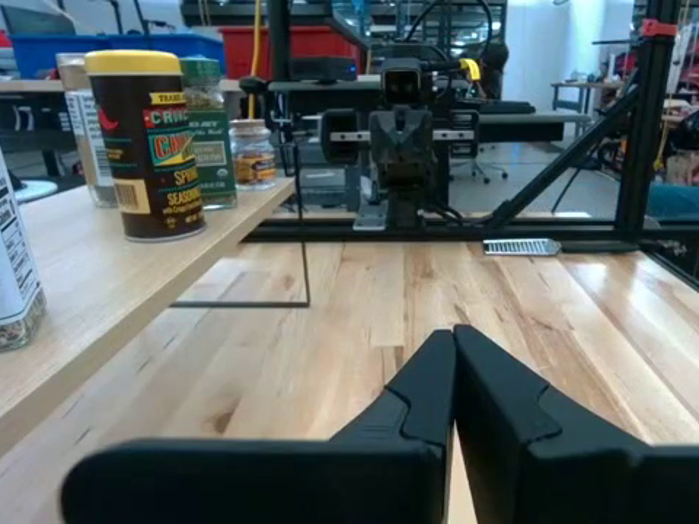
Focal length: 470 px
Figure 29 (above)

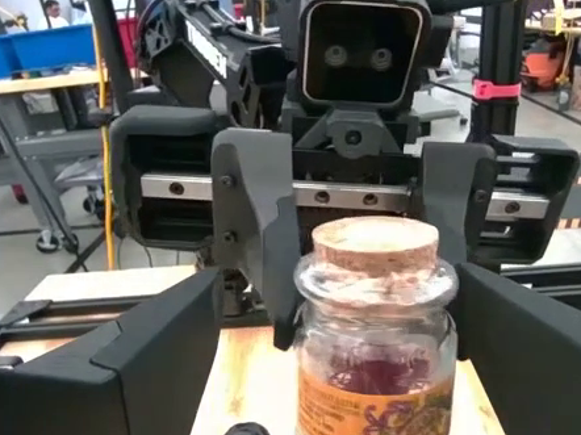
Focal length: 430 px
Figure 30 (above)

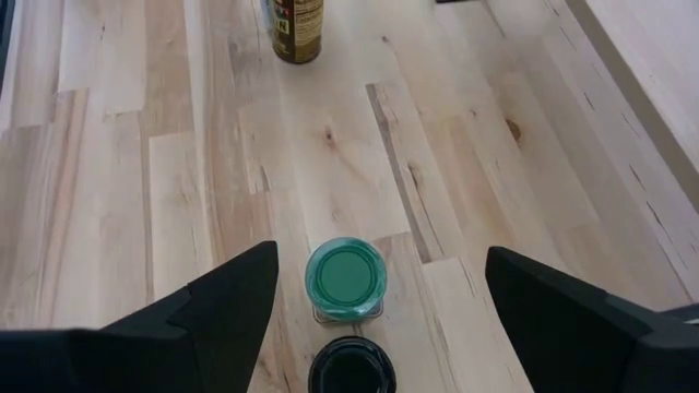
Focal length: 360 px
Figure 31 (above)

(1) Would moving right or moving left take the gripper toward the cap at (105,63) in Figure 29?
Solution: left
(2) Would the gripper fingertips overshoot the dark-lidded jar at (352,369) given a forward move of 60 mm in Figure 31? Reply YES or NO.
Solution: YES
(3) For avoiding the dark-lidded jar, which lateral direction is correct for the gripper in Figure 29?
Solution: right
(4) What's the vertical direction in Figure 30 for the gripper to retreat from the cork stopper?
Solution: down
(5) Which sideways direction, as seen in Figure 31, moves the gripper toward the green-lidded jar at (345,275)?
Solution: left
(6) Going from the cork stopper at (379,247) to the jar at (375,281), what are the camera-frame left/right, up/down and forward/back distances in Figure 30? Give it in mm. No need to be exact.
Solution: left 1 mm / down 7 mm / back 1 mm
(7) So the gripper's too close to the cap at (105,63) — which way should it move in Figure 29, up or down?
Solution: down
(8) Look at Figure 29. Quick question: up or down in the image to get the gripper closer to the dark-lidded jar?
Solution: up
